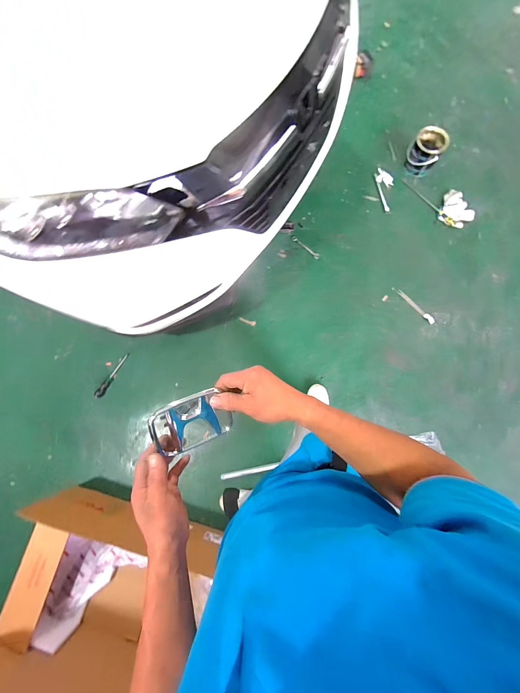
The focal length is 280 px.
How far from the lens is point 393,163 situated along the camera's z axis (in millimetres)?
1559

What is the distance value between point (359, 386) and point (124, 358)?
1243 millimetres

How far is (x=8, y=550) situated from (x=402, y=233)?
101.11 inches

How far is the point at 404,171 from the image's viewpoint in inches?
60.77

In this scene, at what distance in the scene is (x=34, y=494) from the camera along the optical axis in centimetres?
134.7

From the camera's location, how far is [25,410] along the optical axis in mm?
1474

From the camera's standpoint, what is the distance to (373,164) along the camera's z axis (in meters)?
1.571

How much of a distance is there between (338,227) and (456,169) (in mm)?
821

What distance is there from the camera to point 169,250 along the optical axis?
112.1 cm

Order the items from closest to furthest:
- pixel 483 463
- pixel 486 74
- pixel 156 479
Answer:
pixel 156 479 → pixel 483 463 → pixel 486 74

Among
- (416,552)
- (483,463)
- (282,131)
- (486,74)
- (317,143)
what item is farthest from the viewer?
(486,74)

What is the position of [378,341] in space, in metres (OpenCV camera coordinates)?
(0.623, -0.026, 1.469)

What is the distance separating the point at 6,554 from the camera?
51.42 inches

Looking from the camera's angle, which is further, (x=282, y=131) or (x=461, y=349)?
(x=461, y=349)

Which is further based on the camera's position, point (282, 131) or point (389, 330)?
point (389, 330)

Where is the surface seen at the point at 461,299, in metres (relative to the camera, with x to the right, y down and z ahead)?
(1.056, -0.247, 1.461)

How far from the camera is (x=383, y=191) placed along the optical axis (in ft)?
5.108

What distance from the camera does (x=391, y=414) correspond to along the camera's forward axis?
142.3 cm

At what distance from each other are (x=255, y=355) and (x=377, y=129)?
144.3 centimetres

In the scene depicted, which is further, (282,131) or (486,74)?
(486,74)

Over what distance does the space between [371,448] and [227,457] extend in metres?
1.121

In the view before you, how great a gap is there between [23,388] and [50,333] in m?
0.327

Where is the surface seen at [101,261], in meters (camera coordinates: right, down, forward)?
(-0.608, -0.329, 1.075)
